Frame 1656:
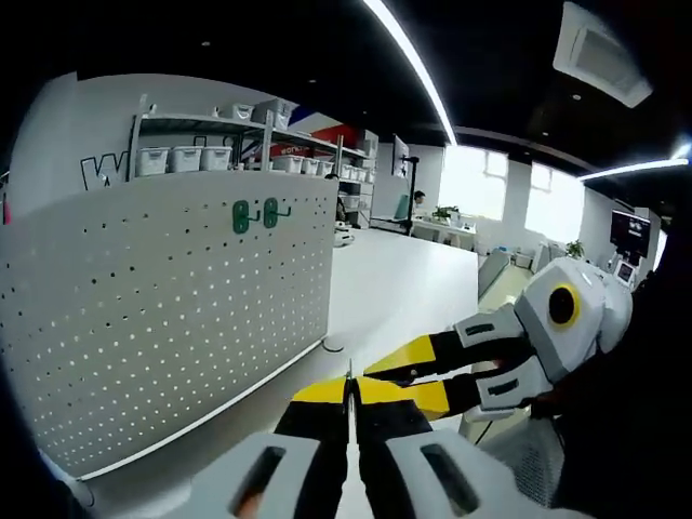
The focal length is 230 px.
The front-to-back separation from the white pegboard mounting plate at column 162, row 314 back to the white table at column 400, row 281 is 0.7 meters.
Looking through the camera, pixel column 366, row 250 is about 1.4 meters away.
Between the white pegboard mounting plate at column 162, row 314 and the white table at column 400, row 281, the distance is 0.9 meters.
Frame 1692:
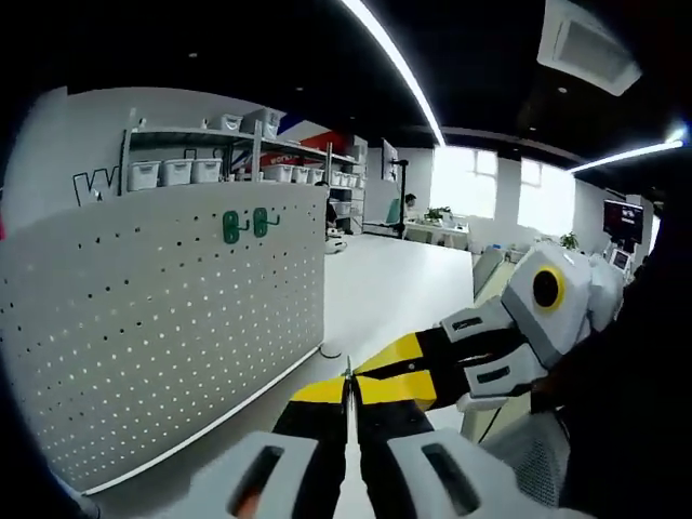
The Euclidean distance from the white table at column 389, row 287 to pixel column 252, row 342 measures 0.7 meters.
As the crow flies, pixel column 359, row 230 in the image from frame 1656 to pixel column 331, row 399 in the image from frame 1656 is 1.9 meters.
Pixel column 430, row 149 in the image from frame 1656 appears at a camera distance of 4.9 meters.
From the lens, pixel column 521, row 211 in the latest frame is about 4.4 meters away.
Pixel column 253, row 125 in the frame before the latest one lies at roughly 2.0 meters from the camera.
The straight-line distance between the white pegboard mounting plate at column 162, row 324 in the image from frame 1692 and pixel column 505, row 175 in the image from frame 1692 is 6.4 meters.
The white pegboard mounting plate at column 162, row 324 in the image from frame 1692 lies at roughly 0.2 meters from the camera.
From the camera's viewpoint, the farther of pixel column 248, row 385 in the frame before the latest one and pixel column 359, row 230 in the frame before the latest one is pixel column 359, row 230 in the frame before the latest one.
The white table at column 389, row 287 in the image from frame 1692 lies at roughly 0.9 meters from the camera.
